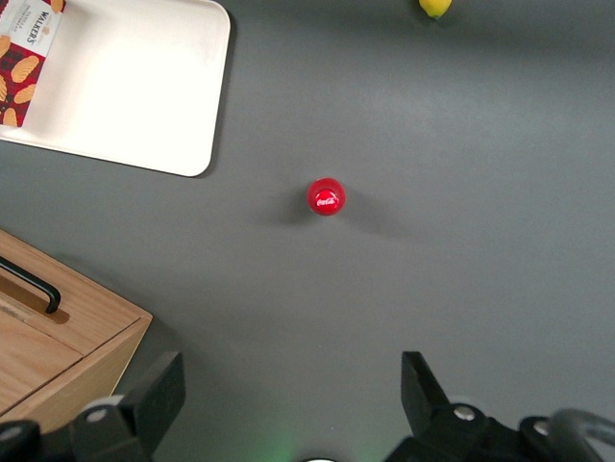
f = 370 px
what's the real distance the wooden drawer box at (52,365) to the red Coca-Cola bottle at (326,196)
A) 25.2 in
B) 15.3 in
B)
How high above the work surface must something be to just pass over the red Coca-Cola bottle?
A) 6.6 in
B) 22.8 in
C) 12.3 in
A)
